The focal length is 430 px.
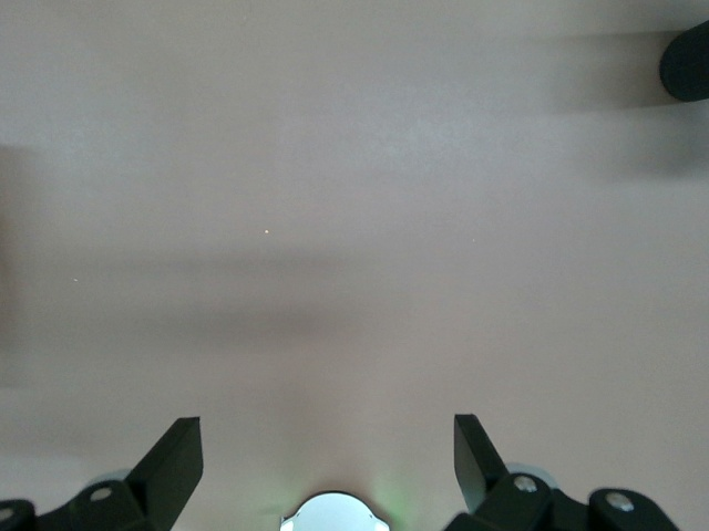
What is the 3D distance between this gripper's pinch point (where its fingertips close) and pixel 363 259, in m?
0.499

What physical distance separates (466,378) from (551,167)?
1.148 feet

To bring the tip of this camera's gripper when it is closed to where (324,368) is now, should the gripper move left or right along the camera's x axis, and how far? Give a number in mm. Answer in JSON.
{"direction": "left", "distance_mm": 43}

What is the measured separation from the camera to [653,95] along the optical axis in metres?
0.600

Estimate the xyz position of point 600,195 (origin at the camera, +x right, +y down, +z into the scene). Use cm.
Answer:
(36.0, -10.7, 62.9)

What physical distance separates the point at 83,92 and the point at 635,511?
765mm

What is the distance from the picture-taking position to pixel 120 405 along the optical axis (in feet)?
2.356

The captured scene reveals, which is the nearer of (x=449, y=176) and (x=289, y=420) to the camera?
(x=449, y=176)

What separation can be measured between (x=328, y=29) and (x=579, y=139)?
15.42 inches

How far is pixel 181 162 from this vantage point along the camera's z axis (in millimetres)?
636

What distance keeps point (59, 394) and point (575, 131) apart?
92.1 centimetres

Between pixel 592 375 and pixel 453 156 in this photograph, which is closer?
pixel 453 156

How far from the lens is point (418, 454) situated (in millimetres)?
721

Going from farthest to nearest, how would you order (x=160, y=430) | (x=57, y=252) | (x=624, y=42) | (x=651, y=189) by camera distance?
1. (x=160, y=430)
2. (x=57, y=252)
3. (x=651, y=189)
4. (x=624, y=42)

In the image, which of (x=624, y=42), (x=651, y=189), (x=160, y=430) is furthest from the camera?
(x=160, y=430)

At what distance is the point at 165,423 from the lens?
722 millimetres

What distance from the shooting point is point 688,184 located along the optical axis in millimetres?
622

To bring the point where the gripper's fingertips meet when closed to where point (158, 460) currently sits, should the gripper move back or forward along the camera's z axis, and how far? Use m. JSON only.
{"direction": "back", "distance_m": 0.045}

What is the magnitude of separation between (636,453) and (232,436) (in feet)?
2.227

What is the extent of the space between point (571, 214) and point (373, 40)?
381 millimetres

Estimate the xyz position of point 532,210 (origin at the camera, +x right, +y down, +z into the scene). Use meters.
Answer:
(0.260, -0.084, 0.636)

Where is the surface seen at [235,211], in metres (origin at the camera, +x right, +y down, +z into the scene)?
(-0.184, -0.084, 0.648)

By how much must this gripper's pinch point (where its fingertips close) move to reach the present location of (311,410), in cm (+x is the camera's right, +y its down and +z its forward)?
(-6.5, 17.9, 54.6)

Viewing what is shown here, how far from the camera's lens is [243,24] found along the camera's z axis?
597 millimetres

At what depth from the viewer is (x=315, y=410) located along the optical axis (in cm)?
71.0

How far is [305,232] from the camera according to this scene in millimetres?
652

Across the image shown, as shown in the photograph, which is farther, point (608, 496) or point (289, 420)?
point (289, 420)
